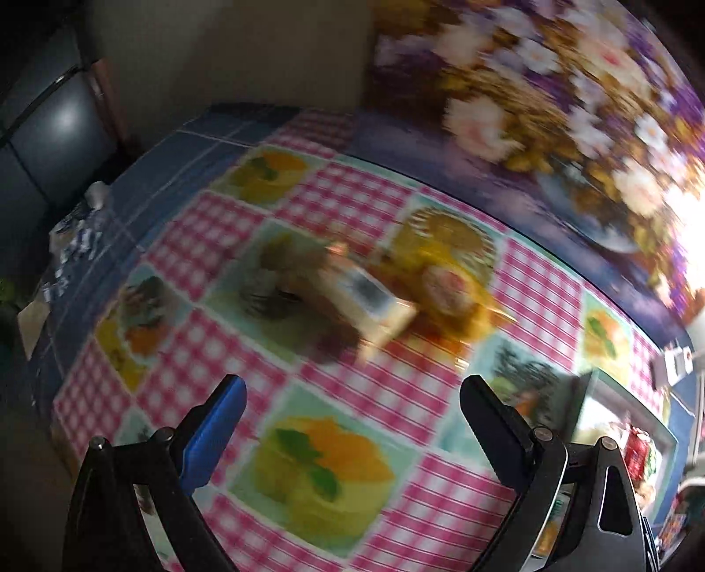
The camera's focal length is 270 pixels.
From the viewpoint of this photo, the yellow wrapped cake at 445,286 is 19.1 cm away.
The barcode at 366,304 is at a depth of 19.5 cm.
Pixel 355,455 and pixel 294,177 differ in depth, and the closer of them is pixel 355,455.
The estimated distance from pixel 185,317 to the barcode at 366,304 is 17.7 cm.
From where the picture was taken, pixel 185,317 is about 22.9 cm away.
